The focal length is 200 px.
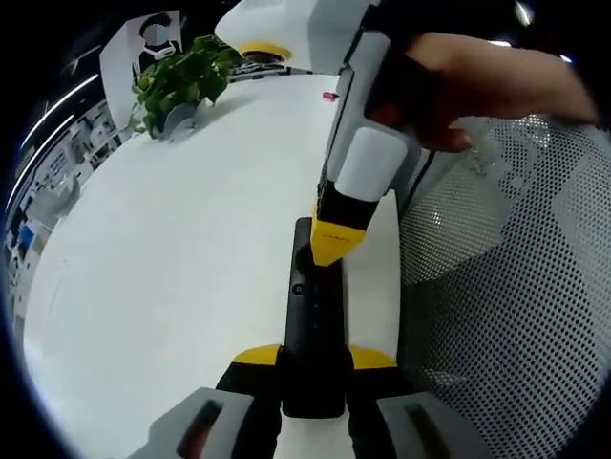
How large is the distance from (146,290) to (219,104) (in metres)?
0.73

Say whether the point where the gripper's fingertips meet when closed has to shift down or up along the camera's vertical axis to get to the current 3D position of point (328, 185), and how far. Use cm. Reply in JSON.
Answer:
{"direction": "up", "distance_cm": 7.6}

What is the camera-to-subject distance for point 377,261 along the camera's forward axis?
164mm

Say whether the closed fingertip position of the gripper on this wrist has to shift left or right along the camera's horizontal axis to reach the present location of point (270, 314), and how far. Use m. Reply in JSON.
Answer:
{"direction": "left", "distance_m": 0.030}

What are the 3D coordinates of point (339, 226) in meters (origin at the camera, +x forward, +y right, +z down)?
(0.102, 0.012, -0.009)

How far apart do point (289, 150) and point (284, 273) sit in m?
0.20

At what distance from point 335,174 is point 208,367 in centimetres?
14.9

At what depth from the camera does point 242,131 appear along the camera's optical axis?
0.34 meters

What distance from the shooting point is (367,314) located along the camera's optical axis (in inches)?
5.42

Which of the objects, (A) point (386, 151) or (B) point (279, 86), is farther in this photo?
(B) point (279, 86)

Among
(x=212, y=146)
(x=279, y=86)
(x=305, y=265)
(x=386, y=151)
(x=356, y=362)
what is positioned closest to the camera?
(x=386, y=151)

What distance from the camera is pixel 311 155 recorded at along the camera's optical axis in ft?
0.88

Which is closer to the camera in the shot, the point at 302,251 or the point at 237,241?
the point at 302,251

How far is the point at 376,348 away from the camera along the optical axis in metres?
0.12

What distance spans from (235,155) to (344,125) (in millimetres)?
277

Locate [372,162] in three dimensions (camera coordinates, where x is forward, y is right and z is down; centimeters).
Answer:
(6.7, 2.1, -3.0)

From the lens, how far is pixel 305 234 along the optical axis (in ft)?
0.52

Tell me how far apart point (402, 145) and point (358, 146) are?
0.02m

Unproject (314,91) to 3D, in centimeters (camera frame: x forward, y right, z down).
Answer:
(58.2, -0.3, -55.5)

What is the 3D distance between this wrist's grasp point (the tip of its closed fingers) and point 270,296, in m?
0.04

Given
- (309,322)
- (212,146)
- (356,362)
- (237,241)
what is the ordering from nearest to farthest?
(356,362)
(309,322)
(237,241)
(212,146)

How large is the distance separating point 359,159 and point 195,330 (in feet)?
0.53

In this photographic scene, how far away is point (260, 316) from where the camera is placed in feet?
0.45

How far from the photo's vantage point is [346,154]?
0.07 metres

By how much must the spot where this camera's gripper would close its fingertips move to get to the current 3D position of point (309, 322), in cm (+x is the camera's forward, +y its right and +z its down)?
(-1.2, -0.1, -0.5)

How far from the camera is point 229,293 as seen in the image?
14.9 centimetres
